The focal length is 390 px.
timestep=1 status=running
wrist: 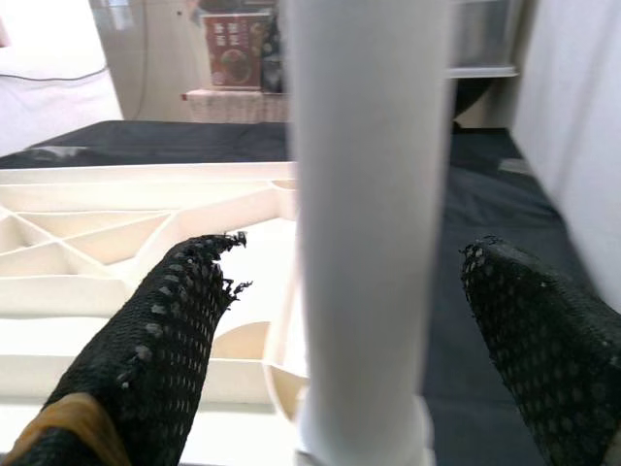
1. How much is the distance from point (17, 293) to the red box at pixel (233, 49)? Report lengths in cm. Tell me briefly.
Somewhere around 83.1 centimetres.
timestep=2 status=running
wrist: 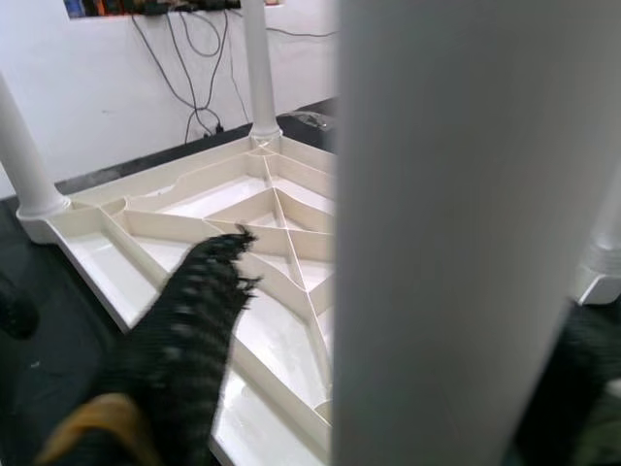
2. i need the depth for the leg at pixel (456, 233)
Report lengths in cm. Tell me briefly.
The depth is 5.3 centimetres.
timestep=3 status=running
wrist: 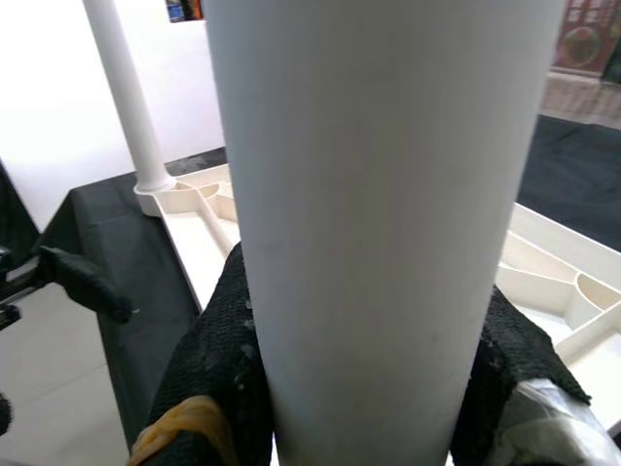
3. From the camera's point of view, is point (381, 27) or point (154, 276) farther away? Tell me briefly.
The more distant is point (154, 276).
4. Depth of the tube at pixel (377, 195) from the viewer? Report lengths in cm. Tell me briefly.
Estimated at 5.0 centimetres.
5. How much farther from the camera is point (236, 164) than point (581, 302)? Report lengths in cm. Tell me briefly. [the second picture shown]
Just about 20.1 centimetres.
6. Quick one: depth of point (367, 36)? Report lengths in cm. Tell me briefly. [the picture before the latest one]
I'd say 4.8 centimetres.
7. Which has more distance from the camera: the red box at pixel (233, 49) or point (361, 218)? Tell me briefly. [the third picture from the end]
The red box at pixel (233, 49), I'd say.
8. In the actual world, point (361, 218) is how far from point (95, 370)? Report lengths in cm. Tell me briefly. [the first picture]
It comes to 4.9 centimetres.
